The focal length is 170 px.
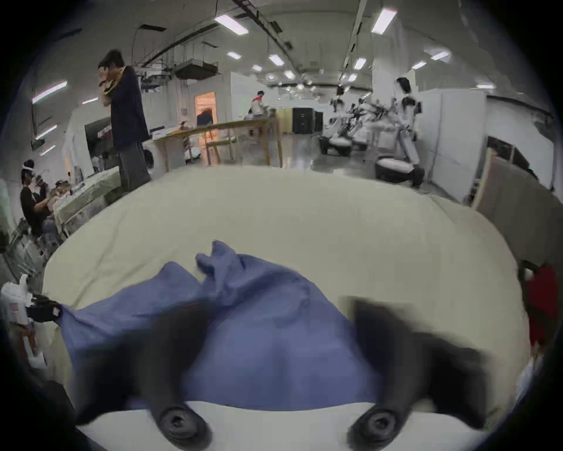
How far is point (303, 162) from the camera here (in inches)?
108.35

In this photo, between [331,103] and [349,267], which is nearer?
[349,267]

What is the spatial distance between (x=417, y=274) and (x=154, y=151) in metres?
2.82

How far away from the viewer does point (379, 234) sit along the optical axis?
36.3cm

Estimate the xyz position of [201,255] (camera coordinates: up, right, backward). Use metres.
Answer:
(-0.057, -0.157, -0.298)

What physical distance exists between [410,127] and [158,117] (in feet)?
26.81

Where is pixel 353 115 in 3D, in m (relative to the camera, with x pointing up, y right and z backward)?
(2.148, 1.398, -2.581)

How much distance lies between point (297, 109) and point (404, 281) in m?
7.96

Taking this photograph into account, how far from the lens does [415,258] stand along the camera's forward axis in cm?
28.6

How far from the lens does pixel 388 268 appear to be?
276mm

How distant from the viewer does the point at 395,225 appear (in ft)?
1.29

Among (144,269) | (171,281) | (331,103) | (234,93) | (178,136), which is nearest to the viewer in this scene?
(171,281)

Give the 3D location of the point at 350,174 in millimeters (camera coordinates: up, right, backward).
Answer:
(726, 983, -2175)

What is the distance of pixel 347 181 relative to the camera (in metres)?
0.67

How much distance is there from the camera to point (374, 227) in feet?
1.26

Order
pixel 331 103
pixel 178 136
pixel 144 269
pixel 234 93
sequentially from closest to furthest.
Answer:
pixel 144 269, pixel 178 136, pixel 331 103, pixel 234 93

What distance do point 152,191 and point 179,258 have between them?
0.65 m

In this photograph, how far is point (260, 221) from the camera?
42.2 cm

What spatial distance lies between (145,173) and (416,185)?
127.60 inches

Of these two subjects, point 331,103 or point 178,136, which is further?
point 331,103

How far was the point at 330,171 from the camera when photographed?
2.28 metres

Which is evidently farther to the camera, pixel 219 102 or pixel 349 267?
pixel 219 102

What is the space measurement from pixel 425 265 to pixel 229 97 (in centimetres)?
727.7
